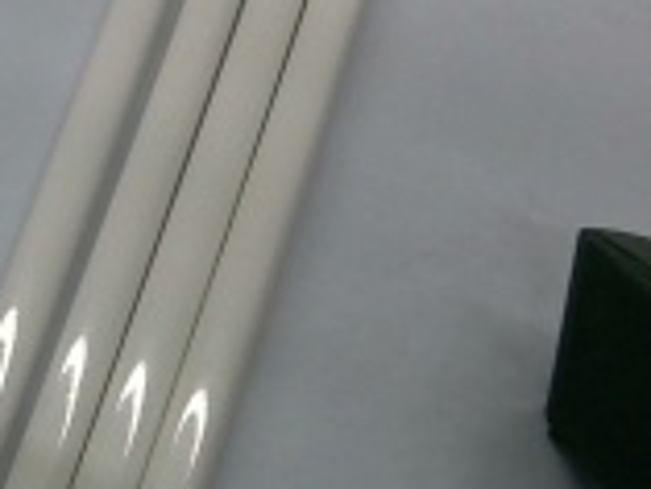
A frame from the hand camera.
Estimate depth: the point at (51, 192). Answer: Roughly 104 mm.
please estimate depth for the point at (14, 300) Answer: Roughly 98 mm.
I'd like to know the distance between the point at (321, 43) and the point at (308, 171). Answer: Roughly 19 mm.
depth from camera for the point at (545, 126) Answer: Roughly 129 mm.
